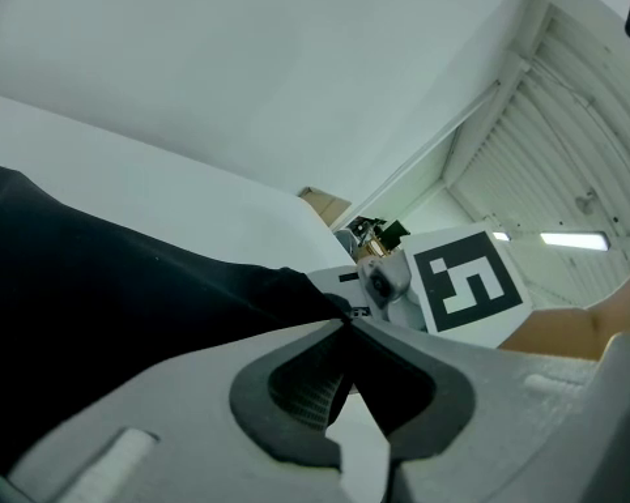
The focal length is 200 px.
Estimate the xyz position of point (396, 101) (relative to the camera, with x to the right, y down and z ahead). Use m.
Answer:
(0.341, -0.657, 0.661)

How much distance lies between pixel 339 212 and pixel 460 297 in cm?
134.8

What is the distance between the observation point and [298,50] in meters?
0.329

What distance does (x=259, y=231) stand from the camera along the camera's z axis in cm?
37.9

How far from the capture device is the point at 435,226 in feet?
13.014

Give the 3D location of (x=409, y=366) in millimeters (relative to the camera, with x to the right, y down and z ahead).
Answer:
(33, 44, 64)

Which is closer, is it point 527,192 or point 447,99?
point 447,99

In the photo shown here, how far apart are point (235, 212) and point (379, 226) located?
151.06 inches

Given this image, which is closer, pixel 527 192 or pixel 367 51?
pixel 367 51

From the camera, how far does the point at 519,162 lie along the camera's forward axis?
1.541 m

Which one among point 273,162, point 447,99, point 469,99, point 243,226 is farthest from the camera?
point 469,99

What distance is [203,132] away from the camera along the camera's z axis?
16.31 inches

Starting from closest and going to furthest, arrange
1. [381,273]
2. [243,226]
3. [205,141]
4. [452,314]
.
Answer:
[452,314] → [381,273] → [243,226] → [205,141]

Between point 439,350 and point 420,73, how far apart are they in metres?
0.995

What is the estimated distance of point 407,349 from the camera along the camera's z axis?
0.239 feet

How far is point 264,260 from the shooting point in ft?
1.112

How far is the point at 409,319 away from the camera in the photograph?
4.56 inches

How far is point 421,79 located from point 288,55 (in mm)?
661

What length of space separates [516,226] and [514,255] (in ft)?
3.761

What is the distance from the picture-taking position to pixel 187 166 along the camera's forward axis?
0.336 metres

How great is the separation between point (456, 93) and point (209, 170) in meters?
1.450

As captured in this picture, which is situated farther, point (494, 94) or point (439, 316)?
point (494, 94)

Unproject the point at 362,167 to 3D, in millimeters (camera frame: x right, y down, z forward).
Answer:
(273, -492, 1064)
